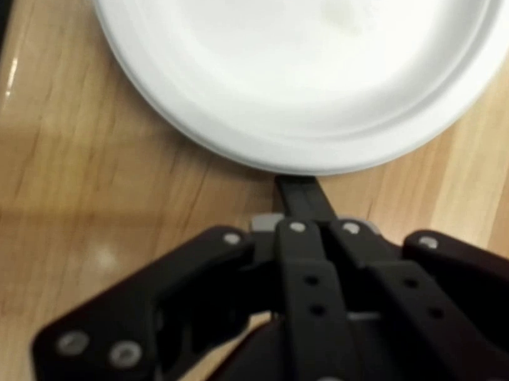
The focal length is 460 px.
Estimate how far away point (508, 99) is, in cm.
18.8
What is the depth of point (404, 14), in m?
0.174
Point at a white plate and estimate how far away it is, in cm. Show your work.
Pixel: (315, 43)
Edges: (113, 53), (507, 53)
Size in pixels = 507 - 113 = 394 px
Actual size ≈ 13.8 cm
Distance = focal length · actual size / size in pixels = 460 · 13.8 / 394 = 16.1 cm
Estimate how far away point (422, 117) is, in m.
0.160
